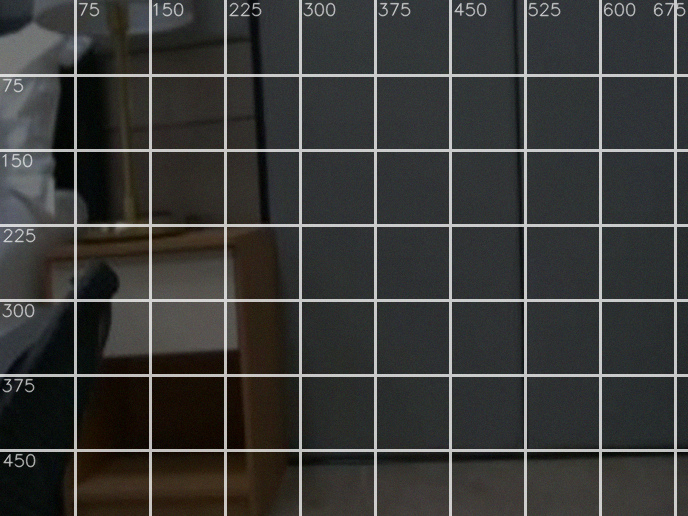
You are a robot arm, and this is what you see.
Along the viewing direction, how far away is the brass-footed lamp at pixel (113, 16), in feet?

4.5 ft

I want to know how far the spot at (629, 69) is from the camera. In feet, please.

4.6 ft

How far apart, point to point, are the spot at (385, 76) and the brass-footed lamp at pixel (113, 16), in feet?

1.8 ft

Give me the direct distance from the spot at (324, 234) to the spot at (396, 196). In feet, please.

0.6 ft

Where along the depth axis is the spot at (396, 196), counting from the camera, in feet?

4.9 ft

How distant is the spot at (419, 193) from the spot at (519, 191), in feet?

0.7 ft

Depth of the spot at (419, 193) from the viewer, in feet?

4.9 ft

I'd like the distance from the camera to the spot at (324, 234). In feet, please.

5.0 ft

